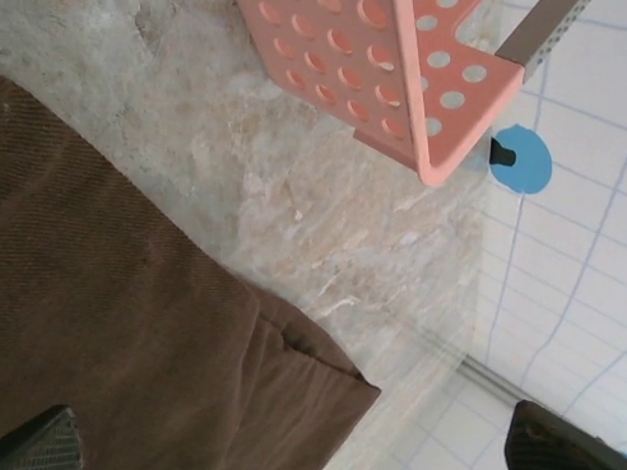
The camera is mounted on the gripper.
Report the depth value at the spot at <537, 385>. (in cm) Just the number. 86.3
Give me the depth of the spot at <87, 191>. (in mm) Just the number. 160
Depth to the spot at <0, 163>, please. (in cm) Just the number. 13.4
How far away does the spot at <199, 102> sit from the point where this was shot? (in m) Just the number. 0.190
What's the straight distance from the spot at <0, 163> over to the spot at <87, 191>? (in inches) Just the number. 1.2
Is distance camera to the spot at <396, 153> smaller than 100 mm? No
